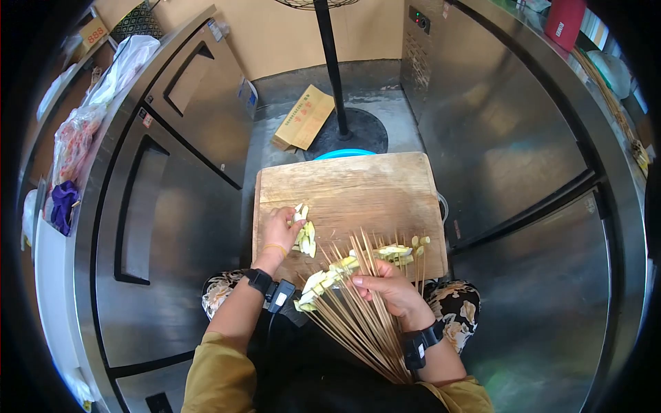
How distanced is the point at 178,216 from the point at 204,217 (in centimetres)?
8.7

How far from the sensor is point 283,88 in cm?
106.3

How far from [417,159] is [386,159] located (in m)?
0.090

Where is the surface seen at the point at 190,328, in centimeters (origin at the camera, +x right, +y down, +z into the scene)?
(-39.1, 30.9, 39.1)

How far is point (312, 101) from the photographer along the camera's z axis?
953 millimetres

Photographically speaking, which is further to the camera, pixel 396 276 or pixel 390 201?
pixel 390 201

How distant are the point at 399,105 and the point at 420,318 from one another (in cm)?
119.1

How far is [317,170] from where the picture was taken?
568mm

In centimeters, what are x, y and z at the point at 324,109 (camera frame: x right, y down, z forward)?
(-7.3, -50.1, 95.7)

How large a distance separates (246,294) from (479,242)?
0.663 meters

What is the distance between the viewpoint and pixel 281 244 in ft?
1.301

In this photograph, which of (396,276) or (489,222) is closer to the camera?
(396,276)

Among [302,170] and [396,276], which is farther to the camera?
[302,170]

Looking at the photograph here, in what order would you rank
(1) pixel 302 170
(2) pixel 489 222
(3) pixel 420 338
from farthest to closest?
(1) pixel 302 170
(2) pixel 489 222
(3) pixel 420 338

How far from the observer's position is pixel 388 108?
3.688ft

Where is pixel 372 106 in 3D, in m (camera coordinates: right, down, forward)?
(0.198, -0.618, 1.123)

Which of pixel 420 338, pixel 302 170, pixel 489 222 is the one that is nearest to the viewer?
pixel 420 338

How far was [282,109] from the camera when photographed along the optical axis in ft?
3.840

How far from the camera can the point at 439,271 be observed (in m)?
0.460

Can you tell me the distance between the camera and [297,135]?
0.920 meters

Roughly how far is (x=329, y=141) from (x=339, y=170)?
0.505m

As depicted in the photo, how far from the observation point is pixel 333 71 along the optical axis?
0.606m

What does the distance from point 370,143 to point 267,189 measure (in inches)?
25.15
